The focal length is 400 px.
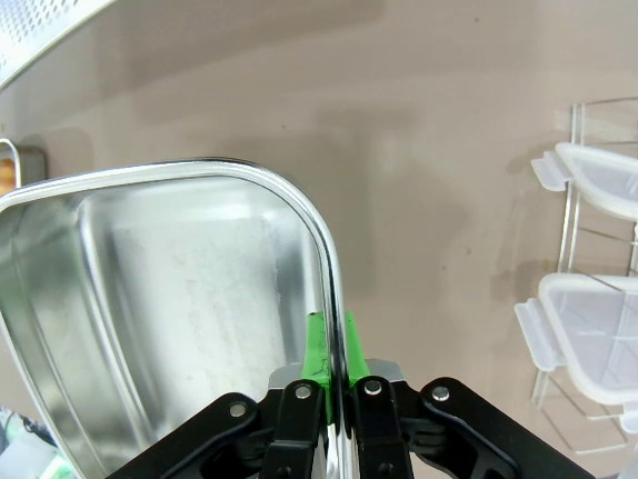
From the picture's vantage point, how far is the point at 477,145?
325mm

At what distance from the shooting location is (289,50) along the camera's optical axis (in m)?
0.325

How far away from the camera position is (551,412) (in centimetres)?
36.5

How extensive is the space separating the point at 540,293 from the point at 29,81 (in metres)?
0.559

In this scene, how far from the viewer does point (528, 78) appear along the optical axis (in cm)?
30.8

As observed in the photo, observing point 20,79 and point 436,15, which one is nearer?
point 436,15

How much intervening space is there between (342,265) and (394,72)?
6.84 inches

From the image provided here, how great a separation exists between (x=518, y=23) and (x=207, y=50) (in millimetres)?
284

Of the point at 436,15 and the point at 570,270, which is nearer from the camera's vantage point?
the point at 436,15

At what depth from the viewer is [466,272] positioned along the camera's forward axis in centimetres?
34.7

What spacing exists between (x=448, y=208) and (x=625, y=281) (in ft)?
0.692

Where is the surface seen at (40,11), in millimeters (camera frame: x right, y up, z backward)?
(-324, 266, -333)

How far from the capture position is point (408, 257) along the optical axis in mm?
350

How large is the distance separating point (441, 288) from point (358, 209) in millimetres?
104

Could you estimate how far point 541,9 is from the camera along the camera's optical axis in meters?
0.293

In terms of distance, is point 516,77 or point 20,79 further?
point 20,79

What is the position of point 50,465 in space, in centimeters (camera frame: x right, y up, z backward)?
(-53.0, -43.6, -57.5)

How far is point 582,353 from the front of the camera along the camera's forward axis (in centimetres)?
23.2

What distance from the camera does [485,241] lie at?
340mm

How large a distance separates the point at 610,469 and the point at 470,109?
494 mm

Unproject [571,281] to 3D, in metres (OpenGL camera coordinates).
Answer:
(0.222, -0.036, -0.306)
